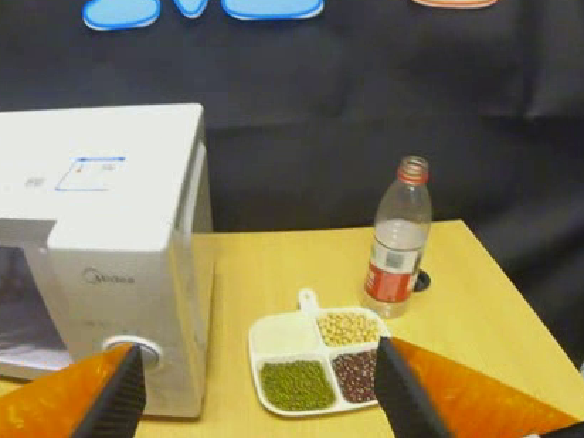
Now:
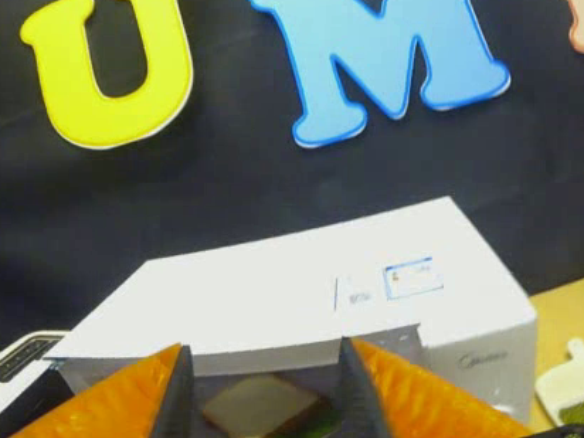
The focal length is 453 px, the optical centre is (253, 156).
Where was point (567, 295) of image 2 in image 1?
[319, 241]
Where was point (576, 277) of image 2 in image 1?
[331, 225]
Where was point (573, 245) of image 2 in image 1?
[342, 192]
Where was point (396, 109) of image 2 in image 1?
[191, 8]
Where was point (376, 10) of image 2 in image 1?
out of view
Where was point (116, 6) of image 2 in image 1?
out of view
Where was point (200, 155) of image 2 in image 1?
out of view
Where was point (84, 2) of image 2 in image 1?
out of view
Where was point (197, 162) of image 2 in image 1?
out of view
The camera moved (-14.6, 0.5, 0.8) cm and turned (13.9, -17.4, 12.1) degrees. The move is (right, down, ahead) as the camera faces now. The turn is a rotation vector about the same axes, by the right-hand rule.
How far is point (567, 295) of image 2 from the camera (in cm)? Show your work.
Match in image 1: (319, 241)
Lens distortion: too large to triangulate
Estimated depth ≈ 54.7 cm
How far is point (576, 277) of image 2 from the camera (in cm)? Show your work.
Match in image 1: (331, 225)
Lens distortion: too large to triangulate
Estimated depth ≈ 58.6 cm
